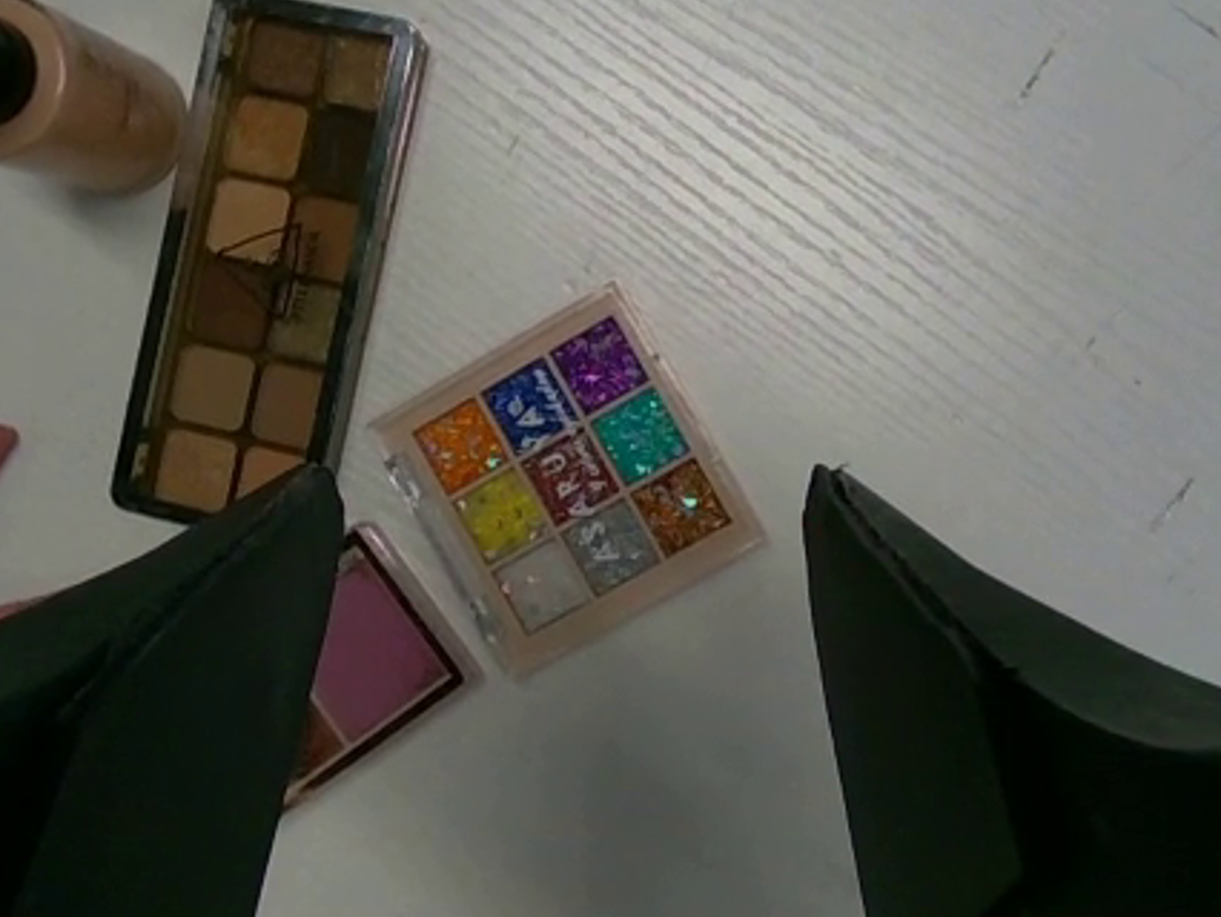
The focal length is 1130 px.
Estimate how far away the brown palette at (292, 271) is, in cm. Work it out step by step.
Real span ~ 5.5 cm
Opposite edges: (162, 244), (375, 289)
Span in pixels = sqrt((375 - 162)**2 + (289 - 244)**2) = 218 px
Distance from the camera = focal length * real span / span in pixels = 1130 * 5.5 / 218 = 28.5 cm
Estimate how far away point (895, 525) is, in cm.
12.2
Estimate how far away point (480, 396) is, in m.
0.268
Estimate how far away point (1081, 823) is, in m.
0.065
